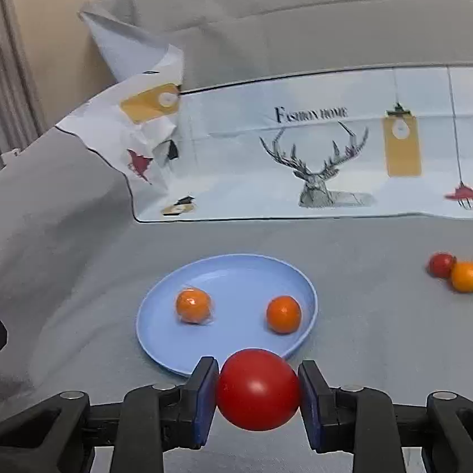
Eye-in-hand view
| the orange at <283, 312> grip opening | 1.4 inches |
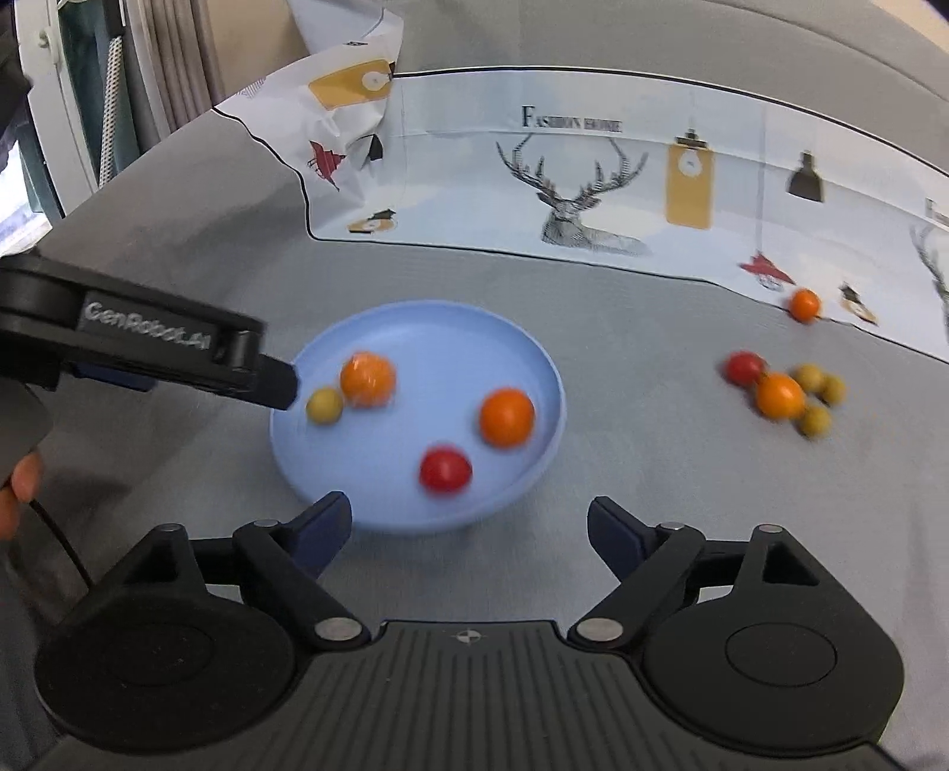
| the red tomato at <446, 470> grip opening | 1.2 inches |
